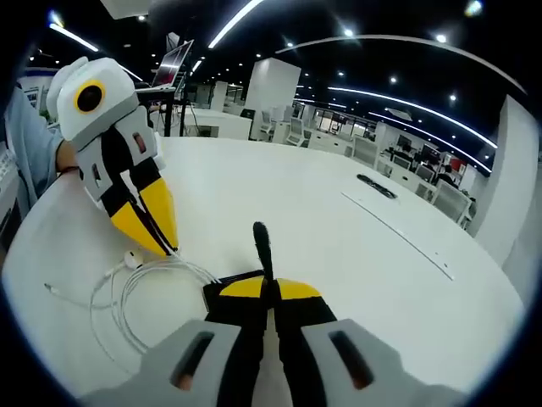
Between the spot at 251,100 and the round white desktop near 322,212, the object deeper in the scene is the spot at 251,100.
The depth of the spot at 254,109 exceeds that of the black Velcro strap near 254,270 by 400.2cm.
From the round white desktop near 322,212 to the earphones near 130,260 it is 25.0cm.
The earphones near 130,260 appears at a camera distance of 10.7cm.
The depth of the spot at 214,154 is 40.6cm.
